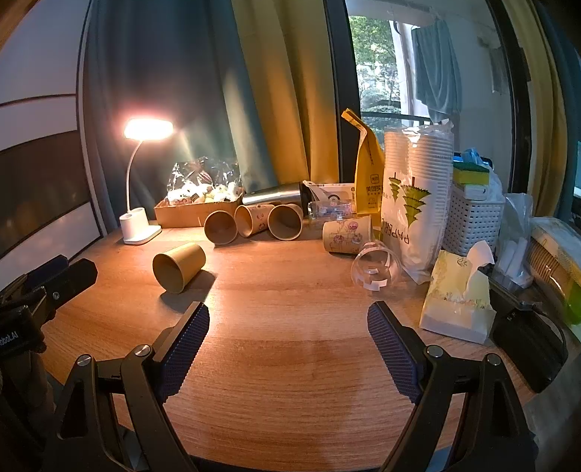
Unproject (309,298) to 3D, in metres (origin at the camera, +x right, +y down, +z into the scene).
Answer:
(0.027, 0.087, 0.309)

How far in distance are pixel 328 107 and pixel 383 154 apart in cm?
20.2

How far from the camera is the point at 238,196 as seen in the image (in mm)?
617

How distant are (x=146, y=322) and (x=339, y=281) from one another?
0.296 metres

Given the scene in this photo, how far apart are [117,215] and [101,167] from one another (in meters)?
0.194

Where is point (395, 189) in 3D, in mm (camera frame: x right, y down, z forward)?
(170, -76, 340)

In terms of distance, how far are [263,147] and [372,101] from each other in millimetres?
2526

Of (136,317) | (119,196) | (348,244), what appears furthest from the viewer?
(119,196)

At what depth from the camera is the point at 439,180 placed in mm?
265

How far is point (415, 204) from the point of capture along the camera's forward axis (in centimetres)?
29.6

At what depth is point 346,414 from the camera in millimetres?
153

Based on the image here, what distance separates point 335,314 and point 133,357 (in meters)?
0.251

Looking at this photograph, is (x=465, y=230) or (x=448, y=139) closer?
(x=448, y=139)

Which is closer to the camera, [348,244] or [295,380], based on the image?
[295,380]

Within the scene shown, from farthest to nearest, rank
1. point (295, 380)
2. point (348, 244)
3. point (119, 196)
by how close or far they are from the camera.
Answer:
point (119, 196)
point (348, 244)
point (295, 380)

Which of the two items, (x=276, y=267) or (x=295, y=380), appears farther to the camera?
(x=276, y=267)

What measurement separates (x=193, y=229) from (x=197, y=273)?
0.778 ft

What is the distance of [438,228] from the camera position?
0.289 meters

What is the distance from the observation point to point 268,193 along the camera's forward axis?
57.4 centimetres

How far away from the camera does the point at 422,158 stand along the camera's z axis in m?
0.269

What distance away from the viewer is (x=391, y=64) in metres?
2.118

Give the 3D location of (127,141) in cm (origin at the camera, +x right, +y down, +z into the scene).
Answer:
(-49.0, -28.9, 52.4)

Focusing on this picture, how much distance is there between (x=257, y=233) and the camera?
526 millimetres
